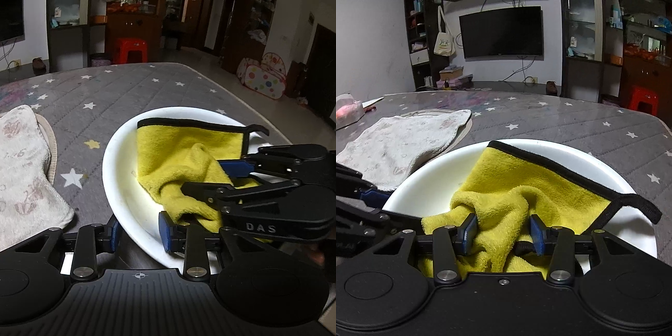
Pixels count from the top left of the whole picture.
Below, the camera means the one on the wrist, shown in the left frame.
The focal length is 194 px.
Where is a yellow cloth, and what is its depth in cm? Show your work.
Location: (182, 152)
Opposite edges: (137, 170), (232, 183)
Apparent size = √((232 - 137)² + (183 - 170)²) = 96 px
Physical size ≈ 9.9 cm
Distance from the camera = focal length · physical size / apparent size = 194 · 9.9 / 96 = 20.0 cm
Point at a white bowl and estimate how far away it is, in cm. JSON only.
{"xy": [120, 165], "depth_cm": 18.5}
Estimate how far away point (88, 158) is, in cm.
22.9
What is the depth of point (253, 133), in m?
0.231
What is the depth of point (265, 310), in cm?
3.5
